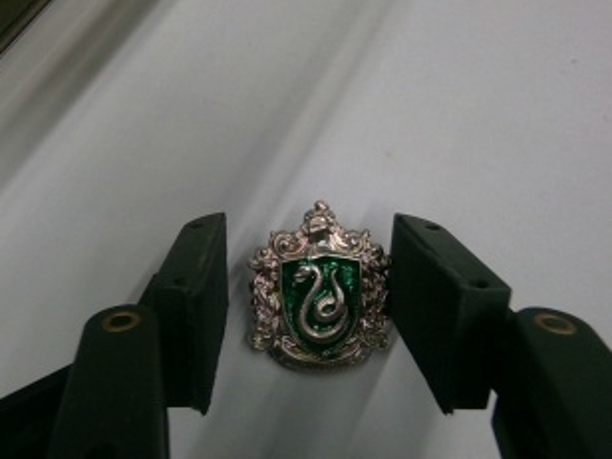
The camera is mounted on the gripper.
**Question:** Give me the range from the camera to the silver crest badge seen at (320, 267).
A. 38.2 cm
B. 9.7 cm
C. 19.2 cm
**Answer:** B. 9.7 cm

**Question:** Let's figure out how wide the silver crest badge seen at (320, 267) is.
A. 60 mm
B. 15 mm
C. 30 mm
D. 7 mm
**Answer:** C. 30 mm

